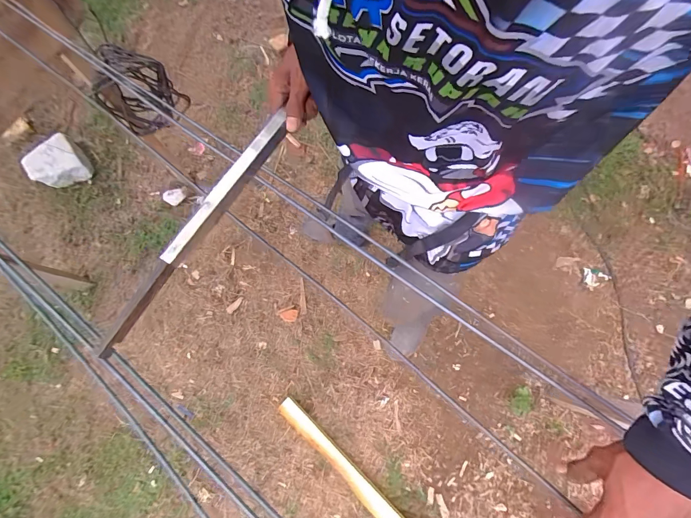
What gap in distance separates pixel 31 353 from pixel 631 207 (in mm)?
2319

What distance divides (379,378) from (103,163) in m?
1.431

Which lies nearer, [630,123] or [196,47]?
[630,123]

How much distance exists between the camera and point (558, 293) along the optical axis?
1257 millimetres

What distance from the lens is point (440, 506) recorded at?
3.537 ft

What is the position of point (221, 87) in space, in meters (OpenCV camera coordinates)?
(-0.554, -0.763, 1.548)

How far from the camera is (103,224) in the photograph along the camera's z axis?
4.615ft

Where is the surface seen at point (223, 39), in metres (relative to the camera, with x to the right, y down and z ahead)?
(-0.558, -1.006, 1.596)

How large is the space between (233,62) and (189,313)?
3.701ft

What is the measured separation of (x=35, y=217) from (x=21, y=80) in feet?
2.739

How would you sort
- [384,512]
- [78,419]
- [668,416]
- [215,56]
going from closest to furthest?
[668,416] → [384,512] → [78,419] → [215,56]

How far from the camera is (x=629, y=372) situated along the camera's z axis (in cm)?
116.8

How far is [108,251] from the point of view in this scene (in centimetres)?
136.6

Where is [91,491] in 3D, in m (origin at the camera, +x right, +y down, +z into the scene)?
(-0.835, 0.764, 1.143)

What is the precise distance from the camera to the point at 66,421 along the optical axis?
3.955 ft

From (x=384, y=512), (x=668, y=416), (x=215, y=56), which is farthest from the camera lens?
(x=215, y=56)

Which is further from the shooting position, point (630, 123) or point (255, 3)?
point (255, 3)

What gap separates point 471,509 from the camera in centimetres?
107.6

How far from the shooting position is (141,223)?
1419mm

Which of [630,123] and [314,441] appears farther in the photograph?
[314,441]

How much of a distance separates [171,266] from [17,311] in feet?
4.491

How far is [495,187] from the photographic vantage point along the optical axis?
39.6cm

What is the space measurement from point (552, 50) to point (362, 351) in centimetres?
114.4
